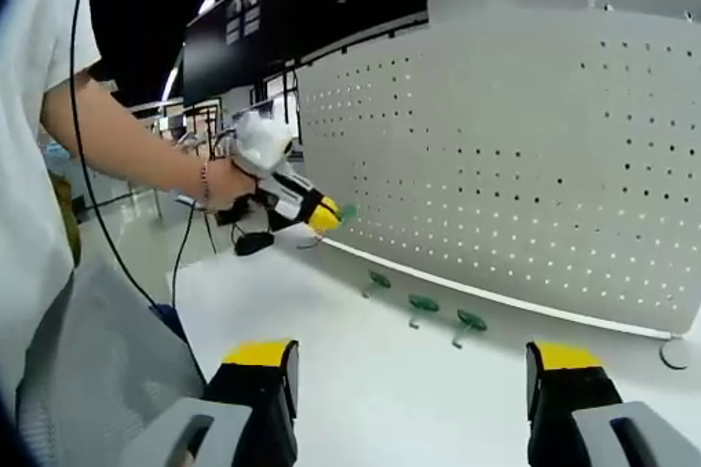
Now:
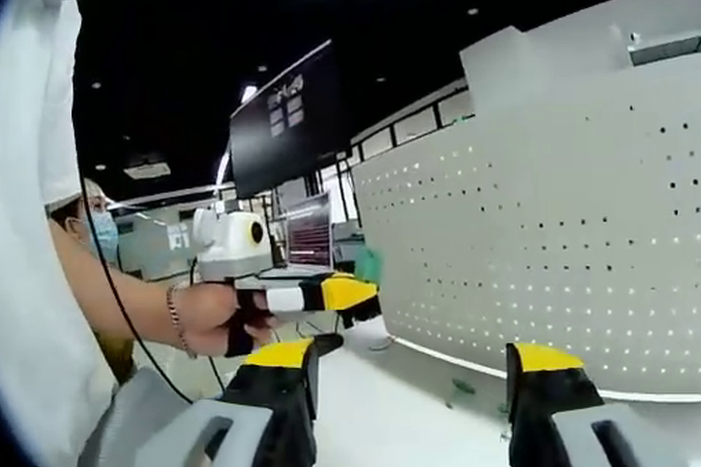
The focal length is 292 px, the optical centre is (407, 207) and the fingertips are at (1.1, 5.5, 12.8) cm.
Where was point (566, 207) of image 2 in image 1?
[501, 138]
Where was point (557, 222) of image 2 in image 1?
[488, 151]
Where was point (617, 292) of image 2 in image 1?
[540, 224]
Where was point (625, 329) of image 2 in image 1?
[546, 260]
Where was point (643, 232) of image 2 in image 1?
[572, 174]
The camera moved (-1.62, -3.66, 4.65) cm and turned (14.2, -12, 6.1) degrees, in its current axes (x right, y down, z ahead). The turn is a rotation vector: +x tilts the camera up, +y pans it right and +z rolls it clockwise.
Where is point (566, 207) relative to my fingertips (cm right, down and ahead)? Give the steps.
In image 1: (501, 138)
Lens distortion: too large to triangulate
Depth by eye ≈ 27.7 cm
Right of the camera ≈ 16.8 cm
Down from the camera ≈ -0.1 cm
From the fingertips = (right, down, depth) - fingertips = (16.8, -0.1, 27.7) - (1.1, 5.5, 12.8) = (15.7, -5.6, 14.9) cm
Between the fingers? no
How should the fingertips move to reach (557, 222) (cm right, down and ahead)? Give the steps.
In image 1: (488, 151)
Lens distortion: too large to triangulate
Depth by eye ≈ 28.7 cm
Right of the camera ≈ 16.2 cm
Down from the camera ≈ 1.6 cm
From the fingertips = (right, down, depth) - fingertips = (16.2, 1.6, 28.7) - (1.1, 5.5, 12.8) = (15.1, -3.9, 15.9) cm
Between the fingers? no
